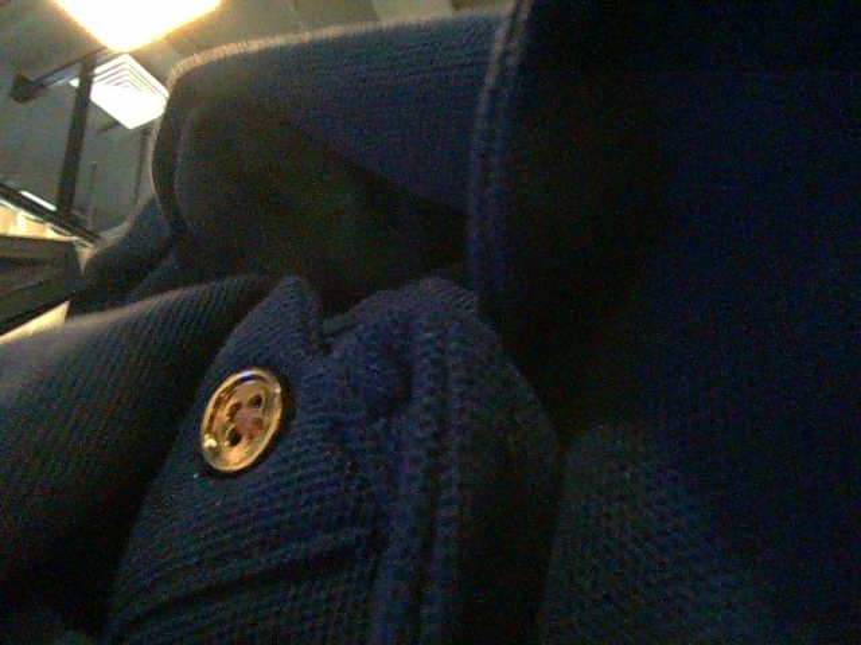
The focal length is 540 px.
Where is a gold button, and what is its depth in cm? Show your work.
Location: (244, 421)
Edge pixels: (215, 470), (265, 371)
Apparent span = √((265 − 215)² + (470 − 371)²) = 111 px
Physical span ≈ 1.3 cm
Distance = focal length × physical span ÷ apparent span = 540 × 1.3 ÷ 111 = 6.3 cm
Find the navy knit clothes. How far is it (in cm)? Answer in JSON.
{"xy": [444, 445], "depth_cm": 5.8}
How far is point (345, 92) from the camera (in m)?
0.068
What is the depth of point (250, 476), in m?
0.062
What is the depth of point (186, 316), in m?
0.075
